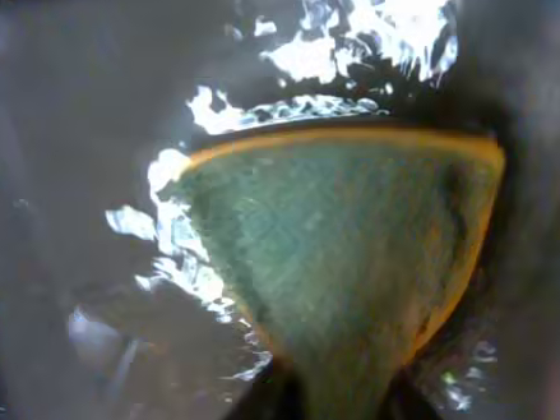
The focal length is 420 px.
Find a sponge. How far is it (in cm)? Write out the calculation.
Location: (334, 238)
Opposite edges: (248, 318), (497, 192)
Size in the image = √((497 - 248)² + (318 - 192)²) = 279 px
Physical size ≈ 5.7 cm
Depth = focal length × physical size / size in the image = 420 × 5.7 / 279 = 8.6 cm
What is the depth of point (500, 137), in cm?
8.1
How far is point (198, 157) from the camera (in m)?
0.090
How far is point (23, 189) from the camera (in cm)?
9.8
